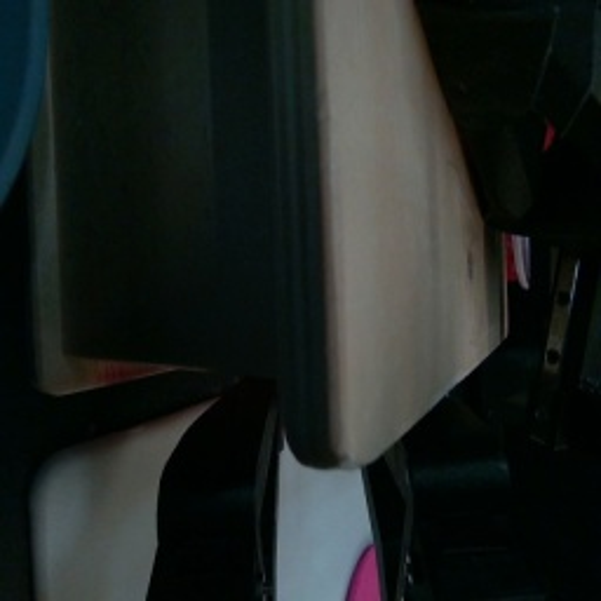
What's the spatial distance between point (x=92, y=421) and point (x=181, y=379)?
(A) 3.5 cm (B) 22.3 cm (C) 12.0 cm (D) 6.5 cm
(A) 3.5 cm
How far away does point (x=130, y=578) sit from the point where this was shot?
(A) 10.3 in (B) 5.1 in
(B) 5.1 in
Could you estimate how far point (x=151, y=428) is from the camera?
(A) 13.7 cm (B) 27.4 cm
(A) 13.7 cm
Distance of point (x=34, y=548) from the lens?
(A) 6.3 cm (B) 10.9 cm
(B) 10.9 cm
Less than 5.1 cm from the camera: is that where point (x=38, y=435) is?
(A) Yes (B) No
(B) No
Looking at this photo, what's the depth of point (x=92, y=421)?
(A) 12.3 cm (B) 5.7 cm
(A) 12.3 cm
